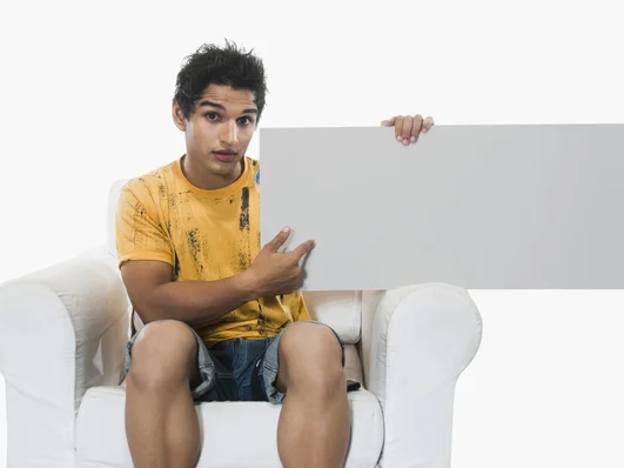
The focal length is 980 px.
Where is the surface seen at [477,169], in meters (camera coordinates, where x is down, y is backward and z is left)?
(-0.15, -2.26, -0.38)

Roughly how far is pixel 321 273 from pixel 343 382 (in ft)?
0.92

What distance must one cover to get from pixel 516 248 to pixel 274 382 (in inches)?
25.2

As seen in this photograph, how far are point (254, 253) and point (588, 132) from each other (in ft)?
2.77

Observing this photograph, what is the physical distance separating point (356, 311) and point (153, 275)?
74cm

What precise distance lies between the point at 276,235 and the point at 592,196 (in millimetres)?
743

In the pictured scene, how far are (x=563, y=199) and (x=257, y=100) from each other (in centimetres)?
76

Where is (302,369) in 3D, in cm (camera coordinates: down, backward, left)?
(29, -209, 2)

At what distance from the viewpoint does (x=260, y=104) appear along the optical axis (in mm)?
2400

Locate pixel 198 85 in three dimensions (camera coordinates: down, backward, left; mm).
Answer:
(-353, -2326, 271)

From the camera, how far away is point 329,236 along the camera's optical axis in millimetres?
2265

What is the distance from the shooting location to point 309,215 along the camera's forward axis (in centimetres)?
226

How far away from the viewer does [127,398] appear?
210cm

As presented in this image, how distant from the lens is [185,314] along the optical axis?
224 cm

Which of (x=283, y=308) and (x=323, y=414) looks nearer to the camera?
(x=323, y=414)

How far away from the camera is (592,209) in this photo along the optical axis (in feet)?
7.47

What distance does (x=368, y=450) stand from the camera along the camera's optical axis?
7.21 ft

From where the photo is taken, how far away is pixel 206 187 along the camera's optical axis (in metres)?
2.41

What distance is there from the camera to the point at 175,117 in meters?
2.42
